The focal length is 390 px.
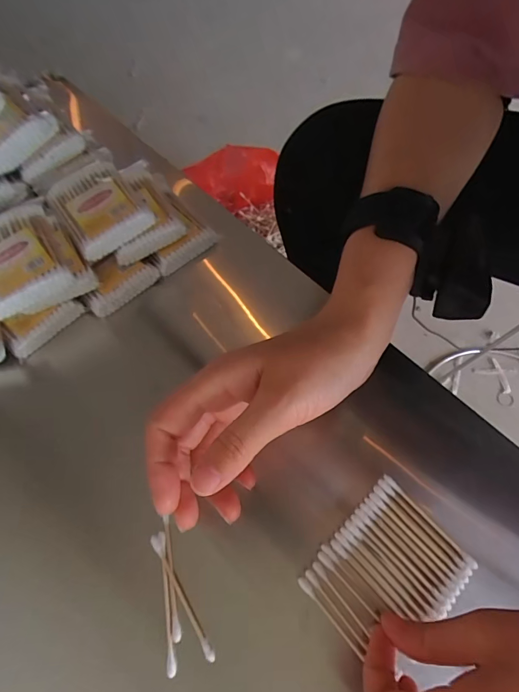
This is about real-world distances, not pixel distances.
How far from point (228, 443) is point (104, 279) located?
0.184 meters

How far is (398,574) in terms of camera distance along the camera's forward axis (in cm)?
23.4

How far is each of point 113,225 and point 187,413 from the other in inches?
6.38

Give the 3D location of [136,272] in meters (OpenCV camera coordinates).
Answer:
(-0.095, -0.057, 0.299)

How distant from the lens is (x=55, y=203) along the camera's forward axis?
11.71 inches

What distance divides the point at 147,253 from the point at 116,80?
1.240m

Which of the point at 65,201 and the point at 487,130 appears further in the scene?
the point at 65,201

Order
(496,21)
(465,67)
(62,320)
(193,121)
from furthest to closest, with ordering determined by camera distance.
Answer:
(193,121)
(62,320)
(465,67)
(496,21)

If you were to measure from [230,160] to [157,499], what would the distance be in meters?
0.588

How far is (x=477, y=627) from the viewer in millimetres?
182

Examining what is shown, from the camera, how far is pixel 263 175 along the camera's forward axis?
0.685 metres

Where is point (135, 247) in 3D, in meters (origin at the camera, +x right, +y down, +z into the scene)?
(-0.094, -0.074, 0.292)

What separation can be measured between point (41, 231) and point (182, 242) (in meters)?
0.100

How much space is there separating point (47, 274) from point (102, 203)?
0.071m

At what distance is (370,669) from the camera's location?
0.653 ft

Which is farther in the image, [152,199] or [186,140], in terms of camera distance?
[186,140]

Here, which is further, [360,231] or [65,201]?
[65,201]

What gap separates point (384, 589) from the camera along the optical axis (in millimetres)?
231

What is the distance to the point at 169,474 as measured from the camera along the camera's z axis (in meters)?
0.193

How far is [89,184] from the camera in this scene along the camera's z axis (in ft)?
0.977

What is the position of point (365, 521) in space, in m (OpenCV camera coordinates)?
(0.067, 0.110, 0.244)

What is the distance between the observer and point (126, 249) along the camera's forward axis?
291 millimetres

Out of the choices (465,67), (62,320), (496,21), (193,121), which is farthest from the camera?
(193,121)
